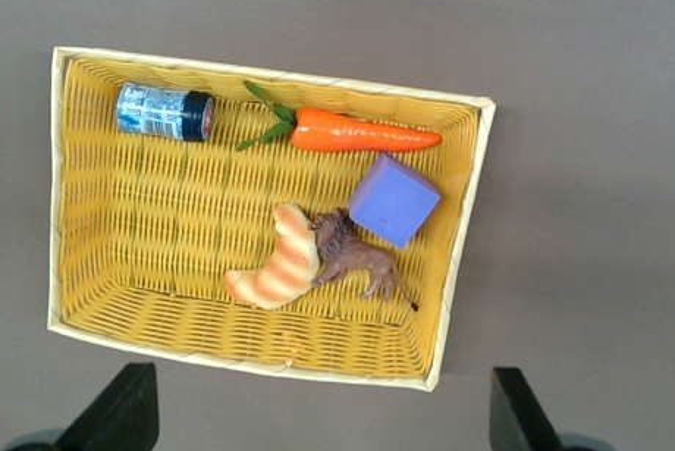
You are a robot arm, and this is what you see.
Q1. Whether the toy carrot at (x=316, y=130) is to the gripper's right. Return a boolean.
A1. false

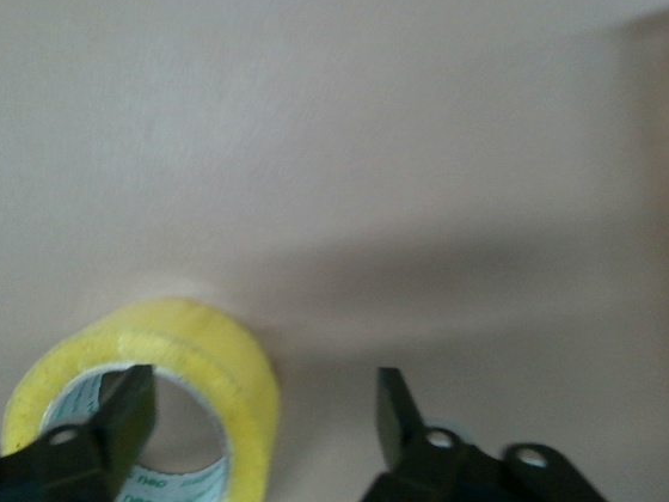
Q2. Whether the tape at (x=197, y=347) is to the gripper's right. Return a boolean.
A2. false

